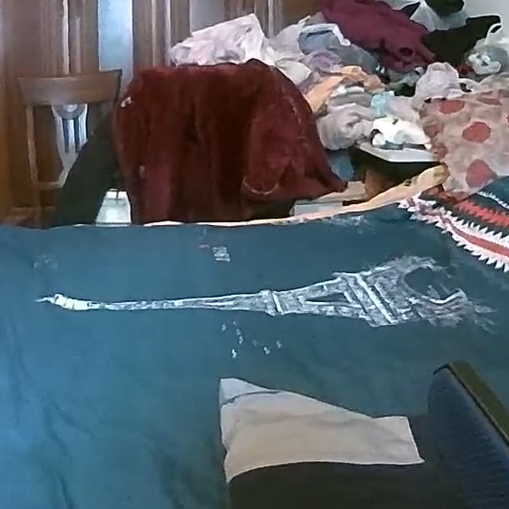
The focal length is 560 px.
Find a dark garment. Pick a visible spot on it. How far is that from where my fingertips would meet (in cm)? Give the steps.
Where the fingertips would meet: at (198, 350), depth ≈ 13.1 cm
Dark garment: at (208, 141), depth ≈ 180.1 cm
Ahead = object depth - fingertip depth = 180.1 - 13.1 = 167.0 cm
Right of the fingertips ≈ 2.8 cm
Down from the fingertips ≈ -23.7 cm
Distance = sqrt(ahead^2 + right^2 + down^2) = sqrt(167.0^2 + 2.8^2 + (-23.7)^2) = 168.7 cm
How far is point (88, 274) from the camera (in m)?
1.156
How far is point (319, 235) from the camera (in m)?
1.374
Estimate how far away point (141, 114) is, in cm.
183.5
